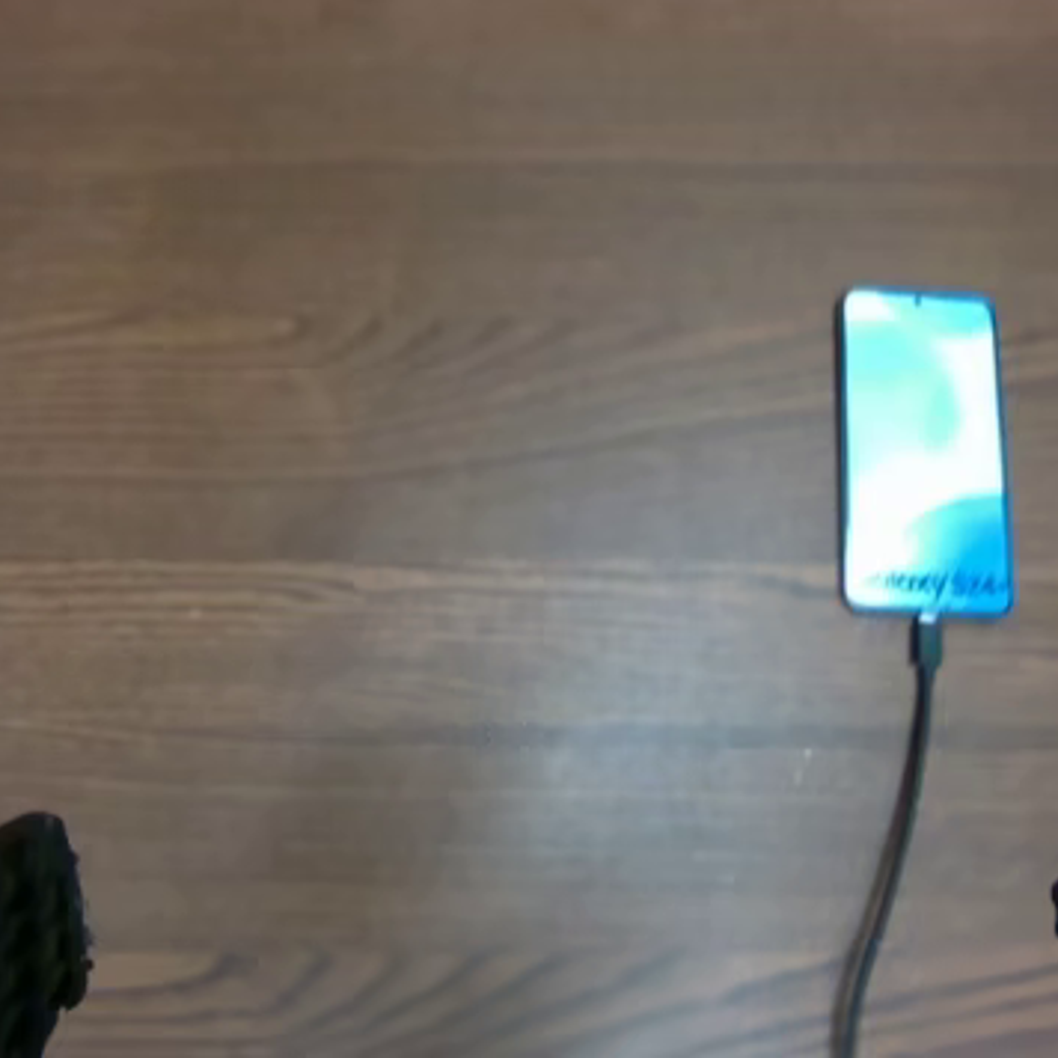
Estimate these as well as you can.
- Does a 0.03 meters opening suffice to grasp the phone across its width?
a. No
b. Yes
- a. No
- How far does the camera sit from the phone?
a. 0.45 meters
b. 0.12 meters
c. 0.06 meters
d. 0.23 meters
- a. 0.45 meters
